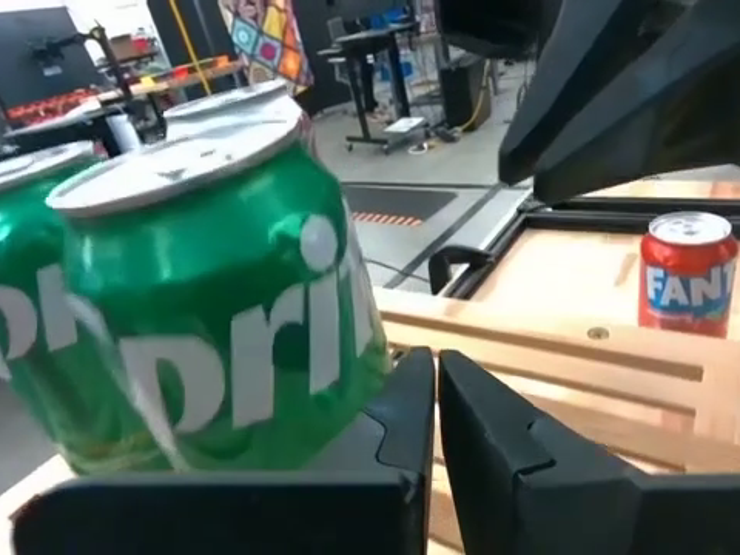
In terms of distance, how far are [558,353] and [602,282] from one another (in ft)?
1.213

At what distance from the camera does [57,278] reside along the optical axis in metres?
0.149

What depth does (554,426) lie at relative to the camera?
0.068 metres

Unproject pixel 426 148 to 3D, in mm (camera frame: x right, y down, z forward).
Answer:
(475, -1078, 4175)

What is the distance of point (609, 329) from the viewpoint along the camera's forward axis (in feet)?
0.706

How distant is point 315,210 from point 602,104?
0.226ft

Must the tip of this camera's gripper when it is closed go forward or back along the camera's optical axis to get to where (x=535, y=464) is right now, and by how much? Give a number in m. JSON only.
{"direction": "back", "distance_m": 0.051}

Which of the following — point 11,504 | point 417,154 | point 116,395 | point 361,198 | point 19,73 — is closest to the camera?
point 116,395

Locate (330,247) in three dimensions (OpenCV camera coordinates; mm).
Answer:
(-9, -7, 121)

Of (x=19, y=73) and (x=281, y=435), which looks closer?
(x=281, y=435)

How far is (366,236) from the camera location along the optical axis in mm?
2906

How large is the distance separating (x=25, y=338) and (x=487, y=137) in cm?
424.1

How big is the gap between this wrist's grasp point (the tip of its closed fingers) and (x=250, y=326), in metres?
0.041

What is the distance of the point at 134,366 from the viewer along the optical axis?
0.108 meters

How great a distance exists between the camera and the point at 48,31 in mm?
2690

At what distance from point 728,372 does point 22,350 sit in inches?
9.50

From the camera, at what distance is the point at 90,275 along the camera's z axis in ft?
0.328

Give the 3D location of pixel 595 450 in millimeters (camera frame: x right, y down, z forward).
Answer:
(29, 22, 62)

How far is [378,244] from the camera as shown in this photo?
2.765 metres

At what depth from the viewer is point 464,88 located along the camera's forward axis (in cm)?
431.9

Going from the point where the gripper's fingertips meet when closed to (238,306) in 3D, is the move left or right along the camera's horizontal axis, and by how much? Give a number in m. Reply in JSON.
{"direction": "left", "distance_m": 0.042}

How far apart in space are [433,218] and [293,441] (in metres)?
2.847

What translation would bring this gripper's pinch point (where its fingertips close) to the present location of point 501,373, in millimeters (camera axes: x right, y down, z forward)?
(42, 21, 102)

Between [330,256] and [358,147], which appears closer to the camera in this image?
[330,256]

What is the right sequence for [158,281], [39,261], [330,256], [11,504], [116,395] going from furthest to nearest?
[11,504] > [116,395] > [39,261] > [330,256] > [158,281]

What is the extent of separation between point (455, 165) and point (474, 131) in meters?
0.830

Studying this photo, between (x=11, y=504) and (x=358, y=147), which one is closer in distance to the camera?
(x=11, y=504)
